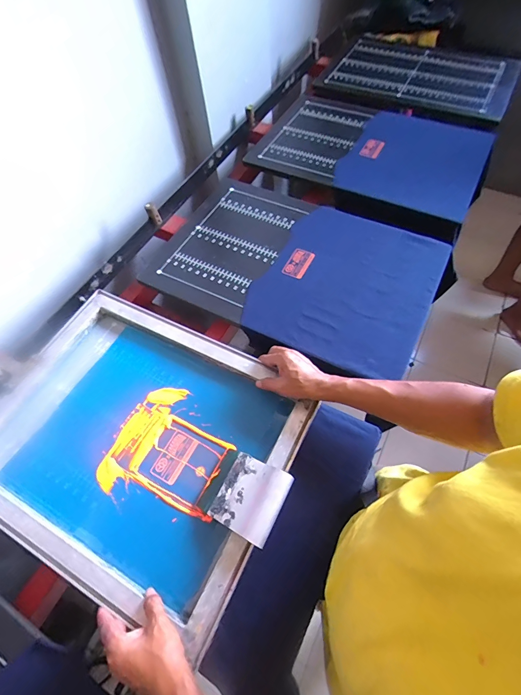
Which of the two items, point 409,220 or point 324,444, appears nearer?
point 324,444

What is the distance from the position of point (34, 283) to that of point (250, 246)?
64.6 centimetres

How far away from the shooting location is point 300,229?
799 mm

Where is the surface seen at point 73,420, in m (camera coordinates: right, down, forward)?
(-0.335, 0.131, 0.615)

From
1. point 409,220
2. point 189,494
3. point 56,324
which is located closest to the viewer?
point 189,494

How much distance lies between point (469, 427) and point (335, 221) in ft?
1.789

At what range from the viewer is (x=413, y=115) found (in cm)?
105.3

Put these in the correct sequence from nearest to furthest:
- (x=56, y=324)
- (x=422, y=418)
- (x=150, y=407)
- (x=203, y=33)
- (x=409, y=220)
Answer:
1. (x=422, y=418)
2. (x=150, y=407)
3. (x=56, y=324)
4. (x=409, y=220)
5. (x=203, y=33)

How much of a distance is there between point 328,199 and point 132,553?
0.873 metres

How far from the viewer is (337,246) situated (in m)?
0.762

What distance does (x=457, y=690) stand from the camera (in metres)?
0.200

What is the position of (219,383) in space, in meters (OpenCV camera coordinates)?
(-0.074, 0.065, 0.623)

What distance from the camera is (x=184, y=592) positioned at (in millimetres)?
481

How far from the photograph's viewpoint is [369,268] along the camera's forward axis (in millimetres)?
734

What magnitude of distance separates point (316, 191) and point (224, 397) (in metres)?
0.619

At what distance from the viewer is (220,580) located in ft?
1.521

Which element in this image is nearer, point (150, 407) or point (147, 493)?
point (147, 493)

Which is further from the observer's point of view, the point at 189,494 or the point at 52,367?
the point at 52,367

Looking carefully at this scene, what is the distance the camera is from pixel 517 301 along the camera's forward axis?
147.7cm

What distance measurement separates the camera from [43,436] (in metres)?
0.603

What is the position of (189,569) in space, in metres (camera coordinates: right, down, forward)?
(-0.103, 0.318, 0.493)

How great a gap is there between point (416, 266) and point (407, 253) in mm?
37

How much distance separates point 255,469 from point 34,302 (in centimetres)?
86.5
